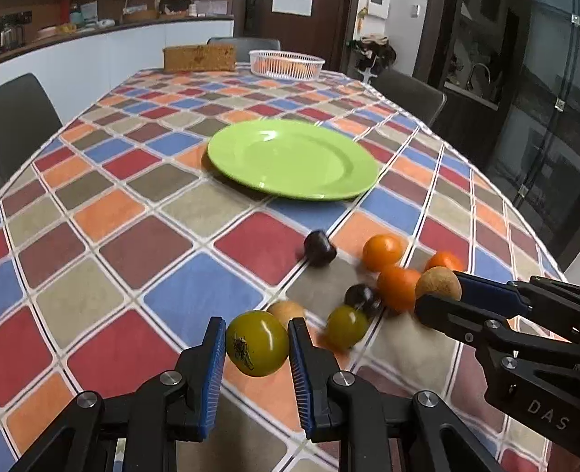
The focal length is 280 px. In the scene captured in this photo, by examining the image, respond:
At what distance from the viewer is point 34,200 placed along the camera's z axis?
0.810ft

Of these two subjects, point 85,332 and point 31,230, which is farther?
point 31,230

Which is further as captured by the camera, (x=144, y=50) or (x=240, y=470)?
(x=144, y=50)

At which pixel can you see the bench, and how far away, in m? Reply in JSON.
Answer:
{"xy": [185, 282], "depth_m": 0.204}

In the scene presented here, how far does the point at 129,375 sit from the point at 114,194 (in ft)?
0.697

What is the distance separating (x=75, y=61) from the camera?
98.3 centimetres

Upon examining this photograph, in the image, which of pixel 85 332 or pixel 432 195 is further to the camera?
pixel 432 195

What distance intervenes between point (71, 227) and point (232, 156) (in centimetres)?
20.6

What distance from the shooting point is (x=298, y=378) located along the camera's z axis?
88 millimetres

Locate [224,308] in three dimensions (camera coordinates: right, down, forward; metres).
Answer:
(-0.046, 0.052, 0.193)

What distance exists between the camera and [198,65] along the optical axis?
819 millimetres

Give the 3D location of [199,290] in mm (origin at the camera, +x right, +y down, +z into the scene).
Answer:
(-67, 41, 200)

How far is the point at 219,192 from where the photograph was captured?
296 mm

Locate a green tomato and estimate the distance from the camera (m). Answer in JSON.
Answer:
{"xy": [257, 344], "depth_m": 0.107}

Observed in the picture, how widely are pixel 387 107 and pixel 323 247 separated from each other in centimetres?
71.1

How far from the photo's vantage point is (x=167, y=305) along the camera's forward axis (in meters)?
0.186

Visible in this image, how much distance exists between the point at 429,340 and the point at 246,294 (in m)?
0.152

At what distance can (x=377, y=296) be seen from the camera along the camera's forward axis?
194mm

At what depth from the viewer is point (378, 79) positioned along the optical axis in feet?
2.969
